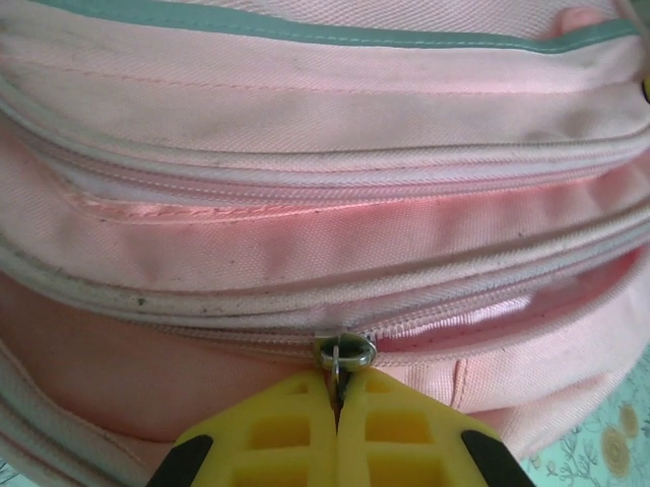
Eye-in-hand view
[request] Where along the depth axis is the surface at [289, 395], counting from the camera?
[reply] 7.8 cm.
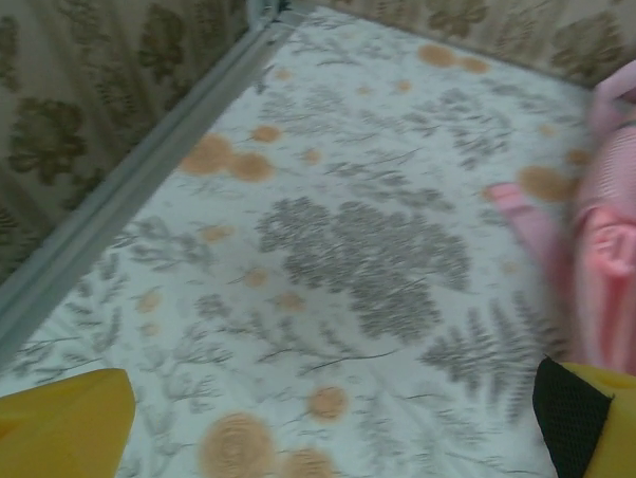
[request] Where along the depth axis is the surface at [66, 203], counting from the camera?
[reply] 34.6 cm.
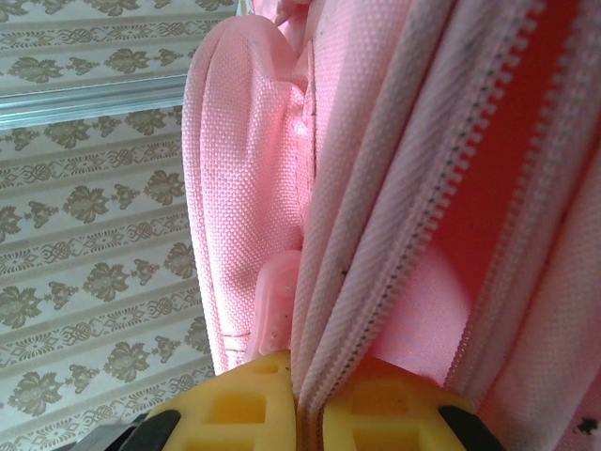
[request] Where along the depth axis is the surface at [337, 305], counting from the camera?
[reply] 6.4 cm.
